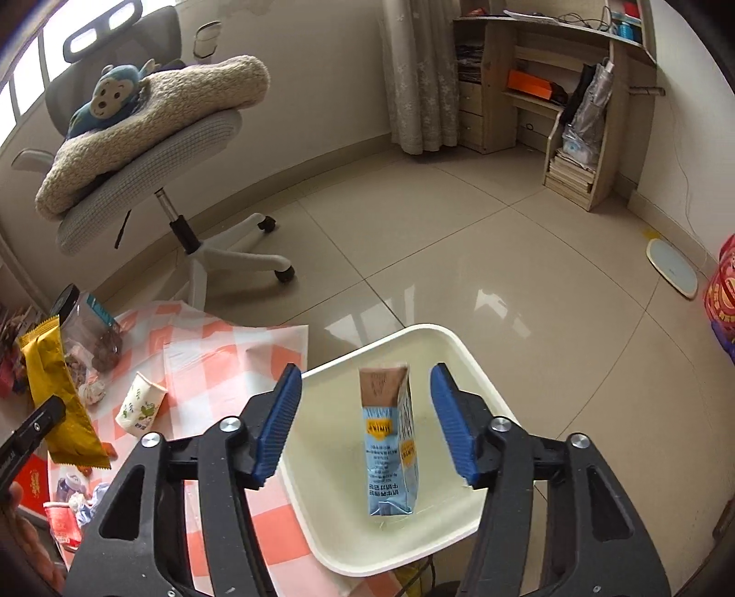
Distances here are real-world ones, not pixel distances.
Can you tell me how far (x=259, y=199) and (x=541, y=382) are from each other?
50.48 inches

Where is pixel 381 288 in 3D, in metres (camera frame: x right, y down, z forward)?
(0.037, -0.032, 0.727)

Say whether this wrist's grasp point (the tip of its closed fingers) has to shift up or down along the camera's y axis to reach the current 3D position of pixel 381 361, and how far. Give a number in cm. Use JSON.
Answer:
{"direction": "down", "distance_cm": 3.3}

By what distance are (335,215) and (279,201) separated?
336mm

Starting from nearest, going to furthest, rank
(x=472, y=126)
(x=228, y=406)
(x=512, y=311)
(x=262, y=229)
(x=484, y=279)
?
(x=228, y=406)
(x=512, y=311)
(x=484, y=279)
(x=262, y=229)
(x=472, y=126)

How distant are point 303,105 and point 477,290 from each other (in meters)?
1.052

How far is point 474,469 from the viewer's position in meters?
0.062

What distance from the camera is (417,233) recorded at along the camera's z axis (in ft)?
2.769

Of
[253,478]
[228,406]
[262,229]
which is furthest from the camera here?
[262,229]

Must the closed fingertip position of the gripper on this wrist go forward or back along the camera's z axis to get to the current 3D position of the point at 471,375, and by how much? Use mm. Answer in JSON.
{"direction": "forward", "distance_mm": 147}

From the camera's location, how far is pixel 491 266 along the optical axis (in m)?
0.716

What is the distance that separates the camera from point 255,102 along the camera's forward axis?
1.477 feet

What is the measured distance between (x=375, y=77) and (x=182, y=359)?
1.370 meters

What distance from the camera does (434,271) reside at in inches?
28.94

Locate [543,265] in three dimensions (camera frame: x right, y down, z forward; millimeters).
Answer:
(496, -100, 688)

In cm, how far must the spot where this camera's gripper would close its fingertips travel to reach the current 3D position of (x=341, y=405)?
22.0

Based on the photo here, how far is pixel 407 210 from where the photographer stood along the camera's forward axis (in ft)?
3.061

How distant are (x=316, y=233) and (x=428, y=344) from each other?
2.325 ft

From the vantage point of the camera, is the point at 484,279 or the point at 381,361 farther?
the point at 484,279

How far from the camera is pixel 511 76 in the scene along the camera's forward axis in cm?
89.3

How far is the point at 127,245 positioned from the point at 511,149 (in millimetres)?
1974

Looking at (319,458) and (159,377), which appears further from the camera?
(159,377)

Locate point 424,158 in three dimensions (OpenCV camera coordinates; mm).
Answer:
(269, -672, 1200)

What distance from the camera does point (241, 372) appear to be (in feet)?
1.051

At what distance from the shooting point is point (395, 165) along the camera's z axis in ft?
3.892

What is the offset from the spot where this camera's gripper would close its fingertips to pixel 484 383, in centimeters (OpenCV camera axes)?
(11.5, 4.6, 12.9)

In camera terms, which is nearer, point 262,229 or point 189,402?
point 189,402
